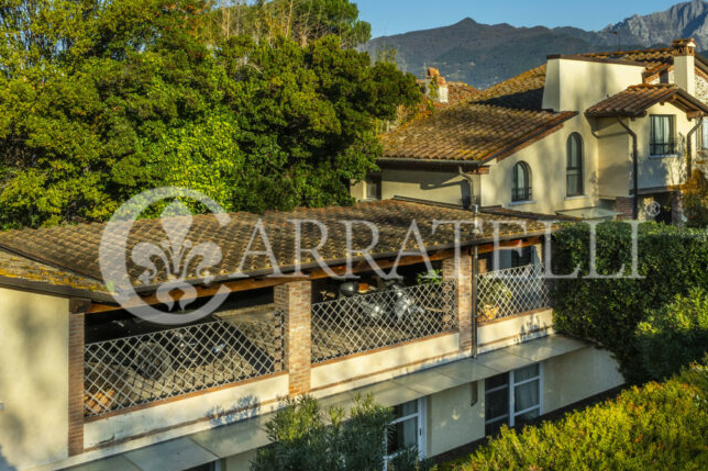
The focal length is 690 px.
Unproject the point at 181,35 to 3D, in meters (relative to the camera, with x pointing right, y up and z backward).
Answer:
(-4.52, 5.24, -18.76)

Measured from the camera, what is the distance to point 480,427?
15379mm

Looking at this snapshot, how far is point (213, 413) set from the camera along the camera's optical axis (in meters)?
11.3

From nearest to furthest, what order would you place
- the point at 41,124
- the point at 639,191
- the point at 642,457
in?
1. the point at 642,457
2. the point at 41,124
3. the point at 639,191

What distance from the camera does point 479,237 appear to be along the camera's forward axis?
1473 cm

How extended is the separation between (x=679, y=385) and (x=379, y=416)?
332cm

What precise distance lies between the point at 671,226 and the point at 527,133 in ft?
19.0

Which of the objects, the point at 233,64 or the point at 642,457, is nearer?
the point at 642,457

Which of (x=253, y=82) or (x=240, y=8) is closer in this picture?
(x=253, y=82)

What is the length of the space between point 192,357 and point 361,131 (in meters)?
9.52

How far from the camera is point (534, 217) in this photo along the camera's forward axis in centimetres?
1805

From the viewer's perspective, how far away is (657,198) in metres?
24.9

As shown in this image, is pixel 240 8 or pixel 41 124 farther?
pixel 240 8

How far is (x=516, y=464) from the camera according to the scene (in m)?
5.55

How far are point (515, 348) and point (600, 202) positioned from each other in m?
9.69

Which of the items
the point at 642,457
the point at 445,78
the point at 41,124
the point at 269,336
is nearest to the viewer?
the point at 642,457

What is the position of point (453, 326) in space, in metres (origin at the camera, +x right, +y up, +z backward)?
(2.18, -2.00, -14.92)

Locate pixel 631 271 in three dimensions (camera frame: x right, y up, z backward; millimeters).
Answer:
(6079, -797, -14866)

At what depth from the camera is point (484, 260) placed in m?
18.1

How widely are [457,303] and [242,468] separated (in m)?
5.93

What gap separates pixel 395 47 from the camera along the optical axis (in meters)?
25.6

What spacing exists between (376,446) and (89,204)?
1398 centimetres

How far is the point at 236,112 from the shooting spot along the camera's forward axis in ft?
63.4
